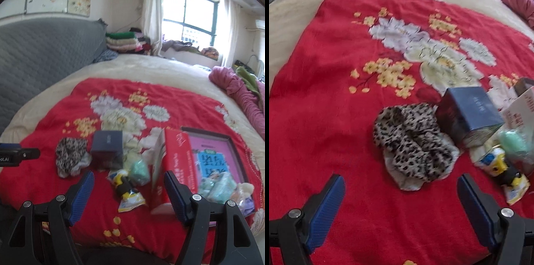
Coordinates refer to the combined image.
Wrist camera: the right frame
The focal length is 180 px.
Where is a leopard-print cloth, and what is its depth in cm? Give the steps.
Location: (414, 142)
Opposite edges: (397, 105), (432, 181)
Span in pixels = √((432 - 397)² + (181 - 105)²) = 84 px
Real span ≈ 10.2 cm
Distance from the camera = focal length · real span / span in pixels = 180 · 10.2 / 84 = 21.9 cm
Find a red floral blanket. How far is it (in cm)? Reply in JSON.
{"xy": [316, 88], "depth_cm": 26.4}
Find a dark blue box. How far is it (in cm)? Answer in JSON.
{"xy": [471, 113], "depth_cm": 22.9}
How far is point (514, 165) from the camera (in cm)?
24.6
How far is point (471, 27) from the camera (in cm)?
47.6
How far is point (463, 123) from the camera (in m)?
0.225
